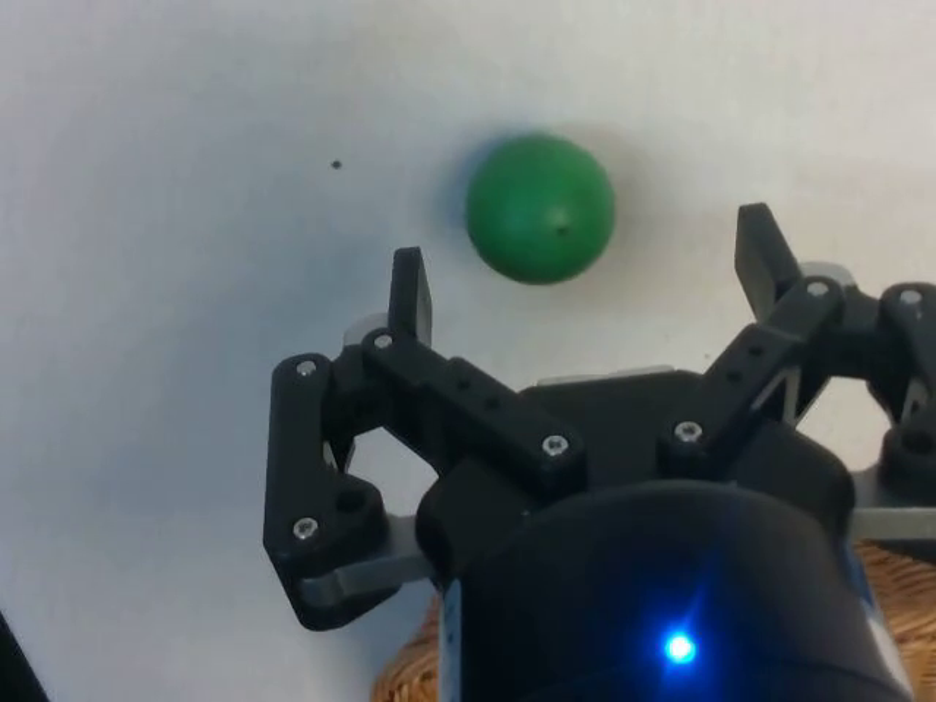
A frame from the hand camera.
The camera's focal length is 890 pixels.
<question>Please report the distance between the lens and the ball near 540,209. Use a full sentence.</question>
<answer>The ball near 540,209 sits 24.1cm from the camera.</answer>
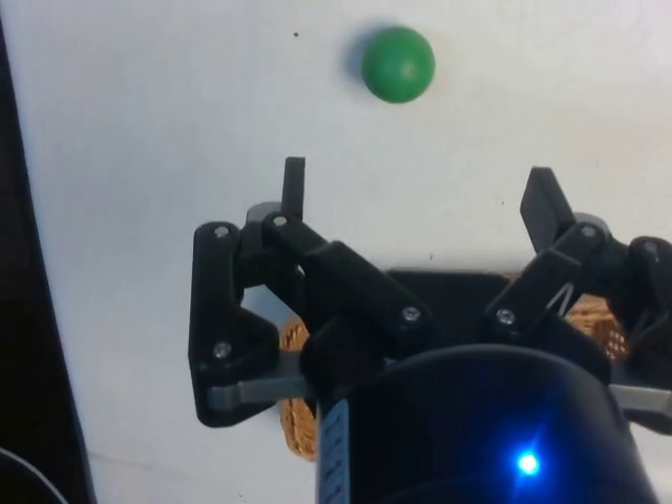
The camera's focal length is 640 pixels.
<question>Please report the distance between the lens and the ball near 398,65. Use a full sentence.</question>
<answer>The ball near 398,65 sits 36.4cm from the camera.</answer>
